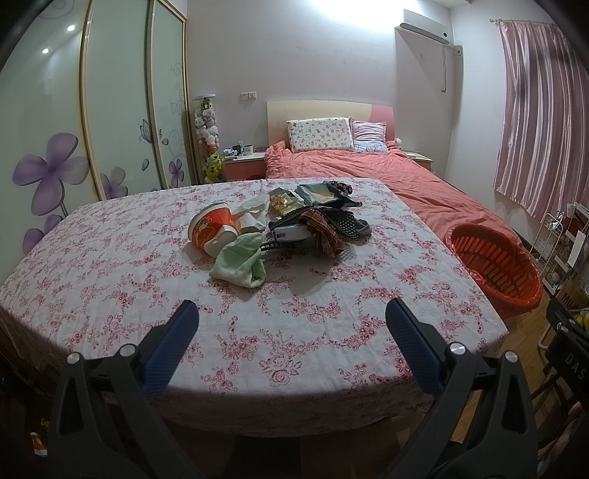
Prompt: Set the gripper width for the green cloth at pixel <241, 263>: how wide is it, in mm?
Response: ~69 millimetres

